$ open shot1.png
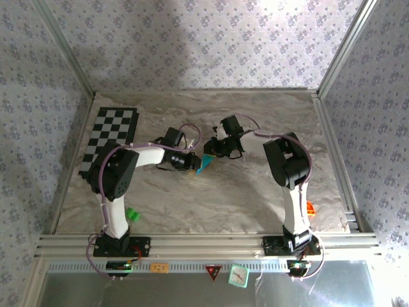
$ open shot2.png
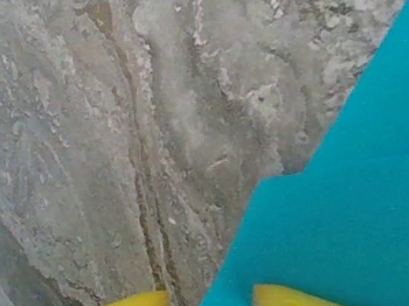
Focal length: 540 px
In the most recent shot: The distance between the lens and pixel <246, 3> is 9.1 cm.
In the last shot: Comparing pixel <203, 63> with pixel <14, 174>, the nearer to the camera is pixel <203, 63>.
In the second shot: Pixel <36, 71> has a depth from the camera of 14.5 cm.
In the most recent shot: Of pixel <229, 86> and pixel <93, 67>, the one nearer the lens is pixel <229, 86>.
